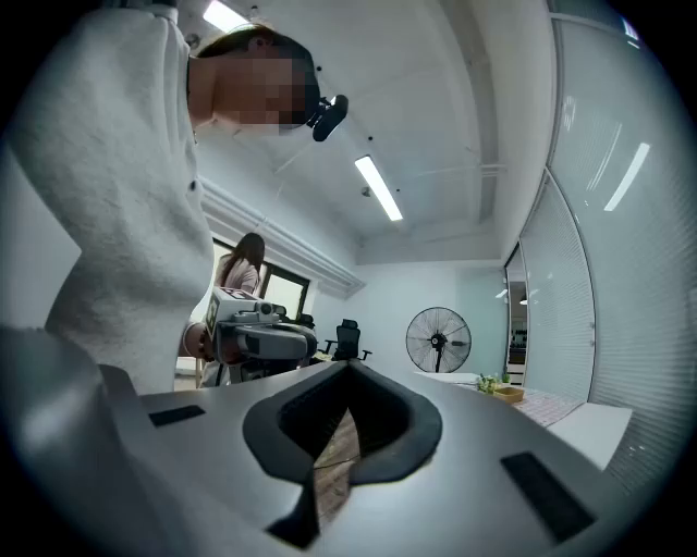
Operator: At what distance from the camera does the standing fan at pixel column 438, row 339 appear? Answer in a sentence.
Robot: Judging by eye, the standing fan at pixel column 438, row 339 is 170cm from the camera.
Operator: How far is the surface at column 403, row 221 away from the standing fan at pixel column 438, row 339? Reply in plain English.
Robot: Straight-line distance, the surface at column 403, row 221 to the standing fan at pixel column 438, row 339: 230cm.
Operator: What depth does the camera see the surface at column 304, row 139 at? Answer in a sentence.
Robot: From the lens, the surface at column 304, row 139 is about 184cm away.
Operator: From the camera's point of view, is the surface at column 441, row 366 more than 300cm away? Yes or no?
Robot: No.
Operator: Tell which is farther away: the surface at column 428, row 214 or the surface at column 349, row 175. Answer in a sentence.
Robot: Depth comparison of the surface at column 428, row 214 and the surface at column 349, row 175: the farther is the surface at column 428, row 214.
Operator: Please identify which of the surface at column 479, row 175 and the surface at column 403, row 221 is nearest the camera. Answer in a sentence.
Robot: Of the surface at column 479, row 175 and the surface at column 403, row 221, the shallower in depth is the surface at column 479, row 175.
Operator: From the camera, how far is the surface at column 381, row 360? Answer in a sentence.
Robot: The depth at the surface at column 381, row 360 is 288cm.
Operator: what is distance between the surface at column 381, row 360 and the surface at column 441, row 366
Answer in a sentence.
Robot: In the real scene, the surface at column 381, row 360 and the surface at column 441, row 366 are separated by 135cm, point to point.
